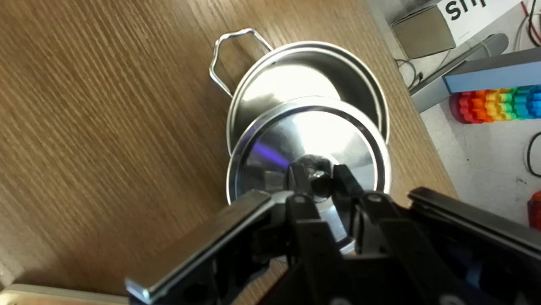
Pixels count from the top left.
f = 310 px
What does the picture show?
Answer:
A robot gripper reaches over a shiny metal pot and its lid on a wood-grain table, with a rainbow-colored object and other items off to the right.
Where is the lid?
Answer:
The lid is partly over the metal pot, beneath the gripper.
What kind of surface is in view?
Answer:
It is a brown surface with a wood-grain look.
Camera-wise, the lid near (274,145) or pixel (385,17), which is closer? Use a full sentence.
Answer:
Out of the lid near (274,145) and pixel (385,17), closest to the camera is the lid near (274,145).
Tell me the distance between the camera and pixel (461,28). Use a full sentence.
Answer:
Relative to the camera, pixel (461,28) sits at a depth of 89.3 cm.
